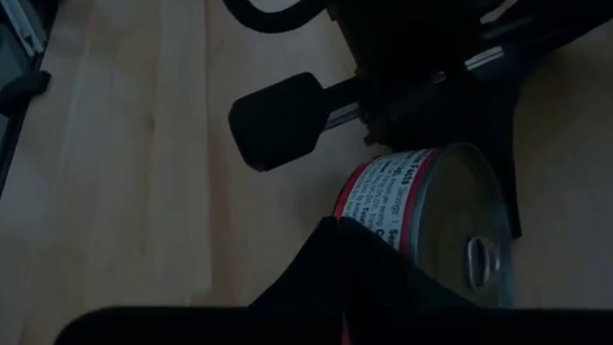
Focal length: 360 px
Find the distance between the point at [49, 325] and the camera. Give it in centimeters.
approx. 22.2 centimeters
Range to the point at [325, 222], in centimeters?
approx. 9.9 centimeters
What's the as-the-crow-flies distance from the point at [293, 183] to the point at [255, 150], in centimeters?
approx. 7.2 centimeters
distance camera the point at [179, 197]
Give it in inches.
approx. 9.3 inches
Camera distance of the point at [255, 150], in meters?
approx. 0.147 meters
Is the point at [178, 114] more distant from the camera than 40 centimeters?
no
